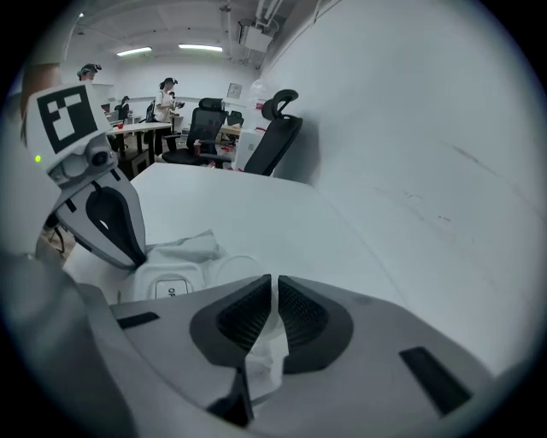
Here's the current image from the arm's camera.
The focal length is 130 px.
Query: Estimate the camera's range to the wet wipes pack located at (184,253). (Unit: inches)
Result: 4.7 inches
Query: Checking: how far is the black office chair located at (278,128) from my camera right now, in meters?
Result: 0.638 meters
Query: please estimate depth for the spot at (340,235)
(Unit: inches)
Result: 11.7 inches
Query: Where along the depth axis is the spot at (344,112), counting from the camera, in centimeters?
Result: 36.7 centimeters
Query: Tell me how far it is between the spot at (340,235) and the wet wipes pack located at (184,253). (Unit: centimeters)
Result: 31.6 centimeters
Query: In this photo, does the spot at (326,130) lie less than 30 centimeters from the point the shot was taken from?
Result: no
